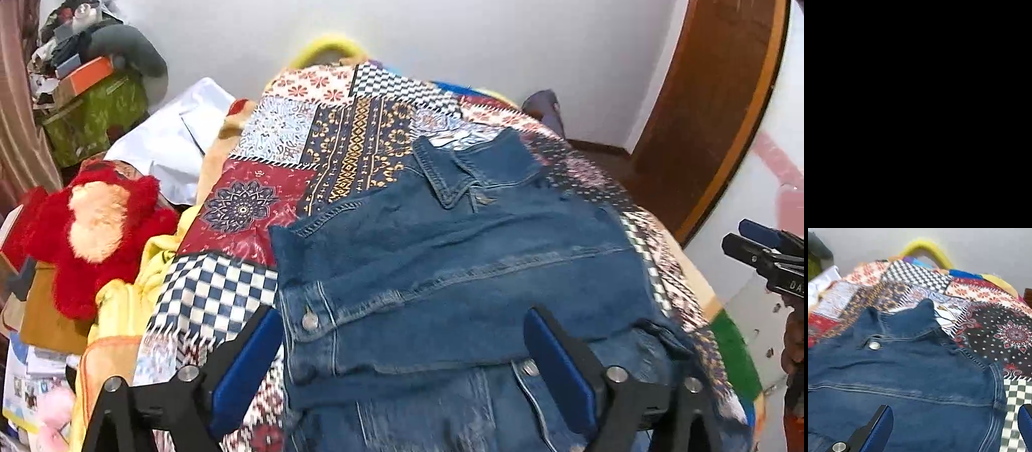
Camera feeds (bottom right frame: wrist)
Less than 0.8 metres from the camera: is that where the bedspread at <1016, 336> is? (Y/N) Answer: Y
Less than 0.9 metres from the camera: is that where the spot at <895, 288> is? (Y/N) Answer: Y
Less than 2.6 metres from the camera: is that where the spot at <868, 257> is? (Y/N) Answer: Y
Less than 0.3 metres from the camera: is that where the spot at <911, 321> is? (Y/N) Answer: N
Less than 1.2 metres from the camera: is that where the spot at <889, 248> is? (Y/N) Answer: N
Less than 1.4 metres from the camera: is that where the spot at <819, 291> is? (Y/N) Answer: Y
